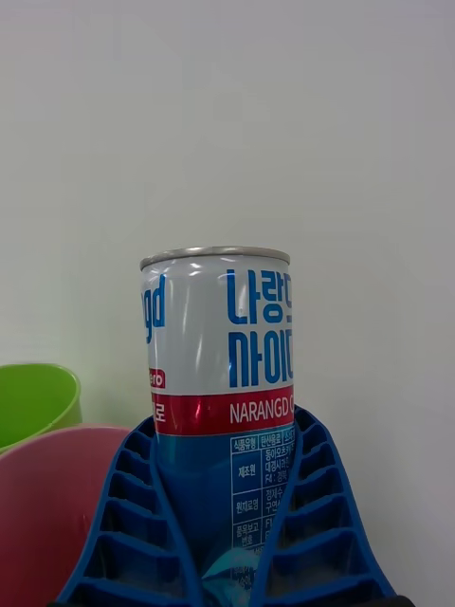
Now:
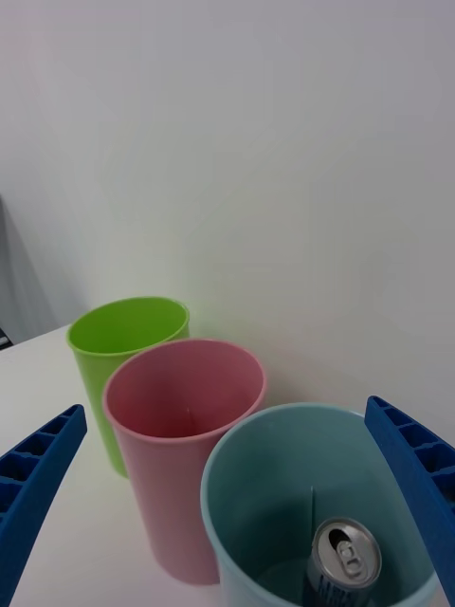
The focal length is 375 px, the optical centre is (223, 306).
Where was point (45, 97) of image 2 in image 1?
out of view
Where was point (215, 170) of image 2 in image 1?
[125, 205]
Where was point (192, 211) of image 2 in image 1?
[99, 250]
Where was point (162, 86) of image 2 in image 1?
[63, 106]
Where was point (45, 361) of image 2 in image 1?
out of view
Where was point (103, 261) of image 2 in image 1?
out of view
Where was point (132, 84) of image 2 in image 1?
[27, 101]
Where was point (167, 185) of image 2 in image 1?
[69, 219]
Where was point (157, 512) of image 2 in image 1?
out of view
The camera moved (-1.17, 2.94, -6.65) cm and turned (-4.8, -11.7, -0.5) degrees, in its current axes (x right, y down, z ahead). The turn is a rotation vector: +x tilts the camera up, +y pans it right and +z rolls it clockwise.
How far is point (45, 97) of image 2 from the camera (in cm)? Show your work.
Match in image 1: out of view, so can't triangulate
Depth ≈ 77.8 cm
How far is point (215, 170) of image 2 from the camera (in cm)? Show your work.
Match in image 1: (125, 205)
Lens distortion: small
With the camera's turn undone = (125, 205) rotated by (4.8, 11.7, 0.5) degrees = (203, 174)
Shift in x = 203 - 215 = -12 px
Pixels from centre = 203 - 223 = -20 px
Depth = (focal length · move right - pixels from centre · move ahead) / shift = (375 · (-1.17) - (-20) · (-6.65)) / (-12) = (-438.75 - 133) / (-12) = -571.75 / (-12) = 47.6 cm
